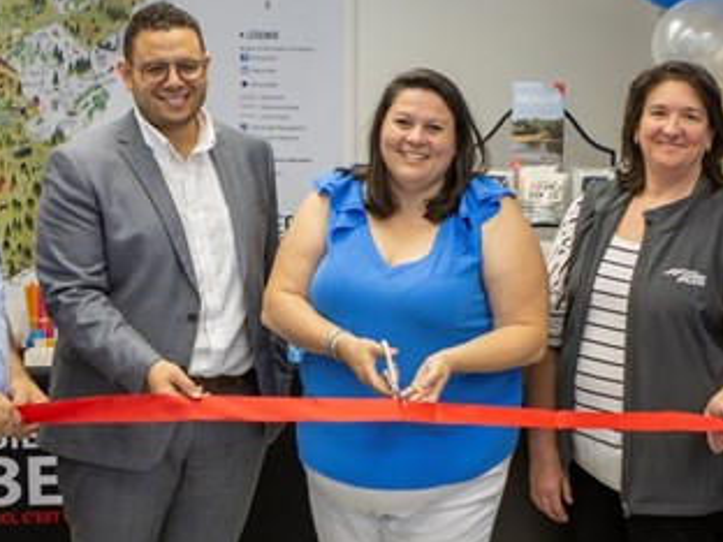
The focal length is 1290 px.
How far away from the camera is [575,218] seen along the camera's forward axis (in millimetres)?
2691

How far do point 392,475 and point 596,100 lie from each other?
3.42 metres

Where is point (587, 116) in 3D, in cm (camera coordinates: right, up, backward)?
(97, 66, -547)

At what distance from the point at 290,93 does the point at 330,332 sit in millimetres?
3255

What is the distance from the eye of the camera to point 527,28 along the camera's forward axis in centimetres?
542

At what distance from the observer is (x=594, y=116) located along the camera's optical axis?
5.47 m

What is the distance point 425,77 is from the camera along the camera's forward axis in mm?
2403

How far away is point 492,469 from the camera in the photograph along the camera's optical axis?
247 cm

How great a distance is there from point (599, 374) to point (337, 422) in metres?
0.53

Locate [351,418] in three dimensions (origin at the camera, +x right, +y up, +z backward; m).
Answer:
(-0.02, -0.27, -2.40)

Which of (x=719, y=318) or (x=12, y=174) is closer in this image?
(x=719, y=318)

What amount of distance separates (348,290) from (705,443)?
0.77m

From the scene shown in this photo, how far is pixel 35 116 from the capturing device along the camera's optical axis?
5.49 meters

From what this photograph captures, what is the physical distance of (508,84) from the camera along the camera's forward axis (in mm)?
5413

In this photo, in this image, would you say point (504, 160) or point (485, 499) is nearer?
point (485, 499)

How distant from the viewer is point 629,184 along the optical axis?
2.63m

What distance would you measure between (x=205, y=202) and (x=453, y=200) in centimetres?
51

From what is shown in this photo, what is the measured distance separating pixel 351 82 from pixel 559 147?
958 millimetres

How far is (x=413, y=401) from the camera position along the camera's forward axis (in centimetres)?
231

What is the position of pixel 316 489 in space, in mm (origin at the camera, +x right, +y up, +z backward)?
(-86, -419, -2485)

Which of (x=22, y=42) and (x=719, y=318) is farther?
(x=22, y=42)
